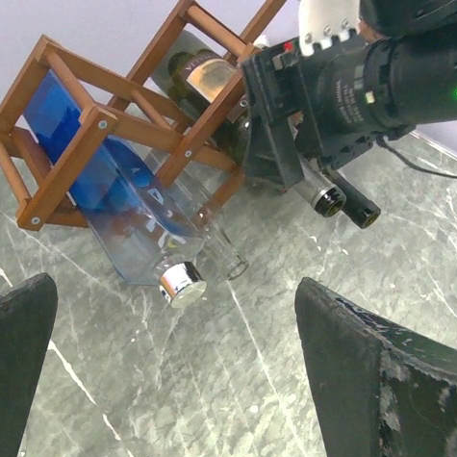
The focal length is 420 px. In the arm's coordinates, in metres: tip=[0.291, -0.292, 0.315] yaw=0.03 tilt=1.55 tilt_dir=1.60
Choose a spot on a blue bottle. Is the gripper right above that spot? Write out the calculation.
Blue bottle: at (148, 236)
Where the gripper would land: (183, 452)
Error right in the picture: about -0.028 m
Error up in the picture: about 0.125 m
Picture right, in the arm's axes = (cos(yaw), sin(yaw)) = (cos(0.03), sin(0.03)) = (1.000, 0.030)
Picture up, in the arm's axes = (-sin(yaw), cos(yaw)) = (-0.030, 1.000)
Move = error right * picture right + error up * picture up = -0.028 * (1.000, 0.030) + 0.125 * (-0.030, 1.000) = (-0.032, 0.124) m
Target = tip + move = (0.291, -0.292) + (-0.032, 0.124) = (0.259, -0.168) m
Distance to move = sqrt((-0.032)^2 + 0.124^2) = 0.128 m
Lined up (within 0.02 m)? 0.128 >= 0.02, so no
